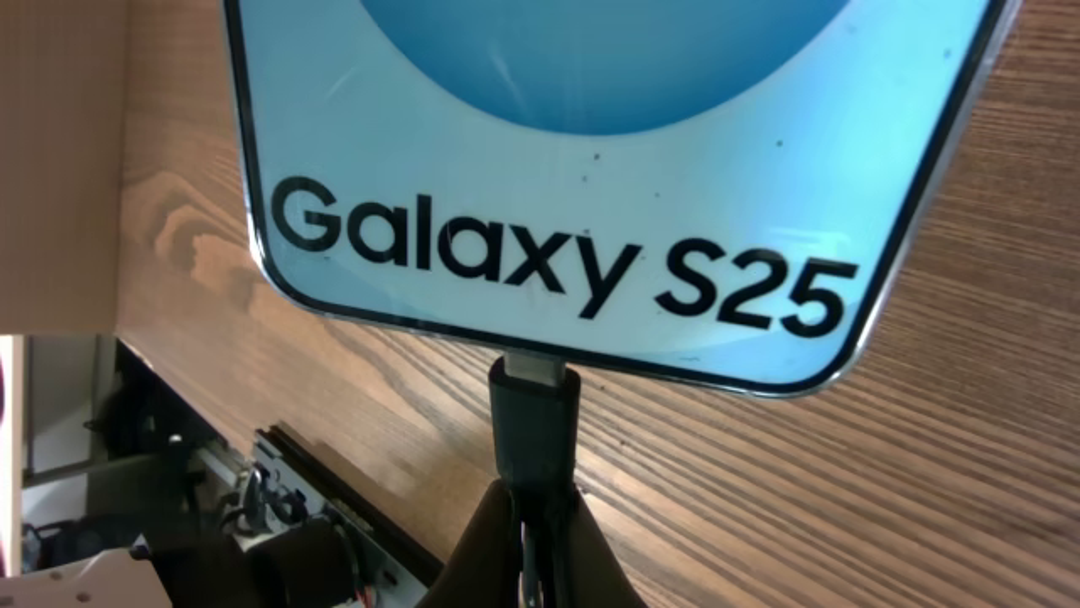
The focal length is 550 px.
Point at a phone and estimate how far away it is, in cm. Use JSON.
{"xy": [598, 183], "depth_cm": 5.4}
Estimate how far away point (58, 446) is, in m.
1.904
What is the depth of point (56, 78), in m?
0.607
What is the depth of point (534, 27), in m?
0.049
